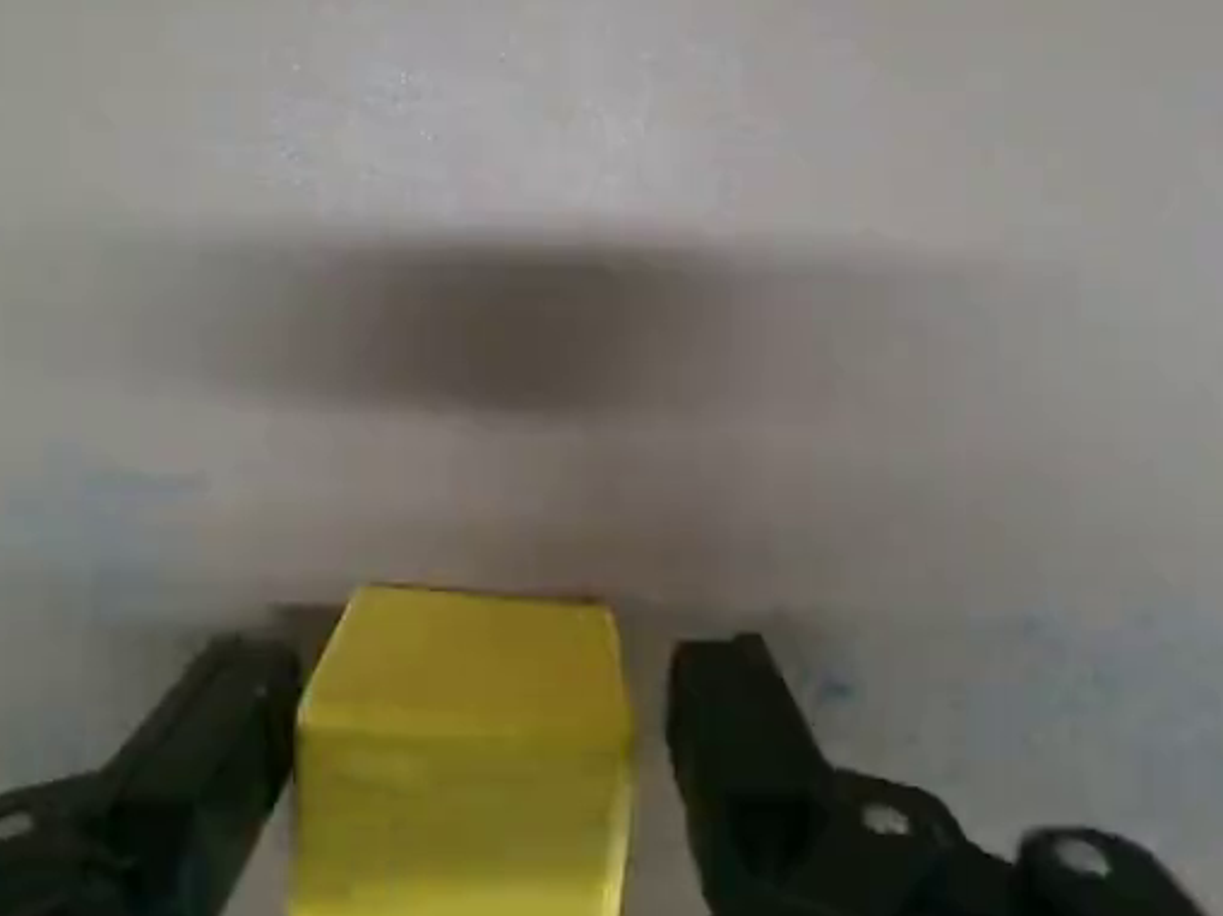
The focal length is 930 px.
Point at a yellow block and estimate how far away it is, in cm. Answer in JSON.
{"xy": [464, 722], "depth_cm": 13.1}
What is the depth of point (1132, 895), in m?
0.084
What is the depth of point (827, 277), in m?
0.170
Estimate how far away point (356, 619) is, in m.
0.160
